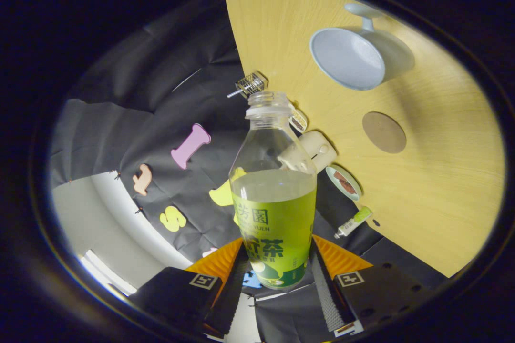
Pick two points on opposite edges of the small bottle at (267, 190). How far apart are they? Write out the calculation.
Physical size ≈ 5.4 cm
Opposite edges: (231, 190), (315, 190)
Size in the image = 315 − 231 = 84 px
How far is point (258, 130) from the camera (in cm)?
9.5
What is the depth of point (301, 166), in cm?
9.2
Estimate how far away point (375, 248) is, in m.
0.721
